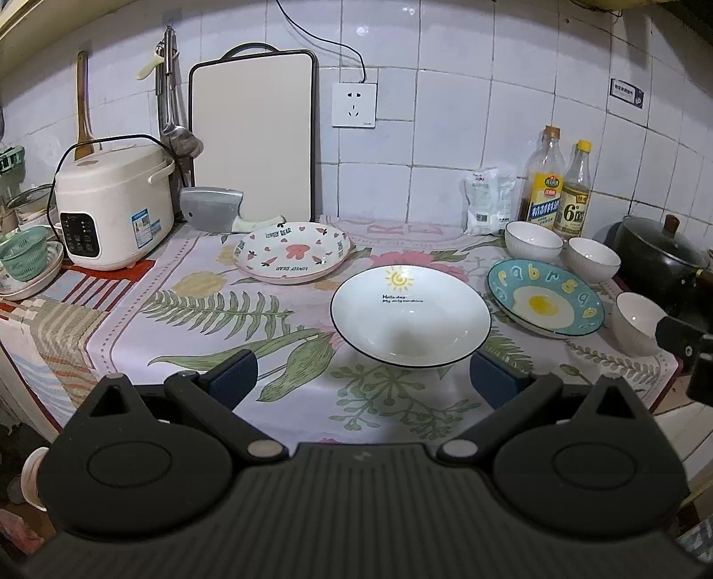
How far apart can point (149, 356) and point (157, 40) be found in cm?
67.7

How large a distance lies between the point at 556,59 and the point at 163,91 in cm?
84.7

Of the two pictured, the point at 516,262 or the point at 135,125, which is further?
the point at 135,125

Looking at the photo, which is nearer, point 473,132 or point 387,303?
point 387,303

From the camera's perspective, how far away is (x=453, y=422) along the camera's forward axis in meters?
0.317

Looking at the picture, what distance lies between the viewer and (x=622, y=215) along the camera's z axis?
26.28 inches

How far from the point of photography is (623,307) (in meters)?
0.398

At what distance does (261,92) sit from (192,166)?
22.2 cm

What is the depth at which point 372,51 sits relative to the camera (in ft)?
1.775

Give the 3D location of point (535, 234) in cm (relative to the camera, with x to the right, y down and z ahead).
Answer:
(35.8, -8.2, 60.6)

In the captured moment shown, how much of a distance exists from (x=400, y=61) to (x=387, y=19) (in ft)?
0.309

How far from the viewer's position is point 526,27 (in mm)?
474

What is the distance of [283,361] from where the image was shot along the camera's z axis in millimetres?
375

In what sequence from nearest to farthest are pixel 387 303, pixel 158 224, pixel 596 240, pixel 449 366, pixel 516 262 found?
pixel 449 366 → pixel 387 303 → pixel 516 262 → pixel 158 224 → pixel 596 240

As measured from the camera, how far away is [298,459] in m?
0.057

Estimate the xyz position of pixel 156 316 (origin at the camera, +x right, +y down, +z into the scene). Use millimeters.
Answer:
(-305, 62, 430)

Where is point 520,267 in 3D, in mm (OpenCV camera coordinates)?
(278, -14, 529)

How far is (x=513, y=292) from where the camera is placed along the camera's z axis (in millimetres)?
494

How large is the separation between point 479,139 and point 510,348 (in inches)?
17.49

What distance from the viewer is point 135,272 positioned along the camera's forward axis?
1.732 feet

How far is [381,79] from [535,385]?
64.1 cm

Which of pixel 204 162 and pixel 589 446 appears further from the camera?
pixel 204 162

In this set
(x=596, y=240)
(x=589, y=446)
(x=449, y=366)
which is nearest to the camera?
(x=589, y=446)
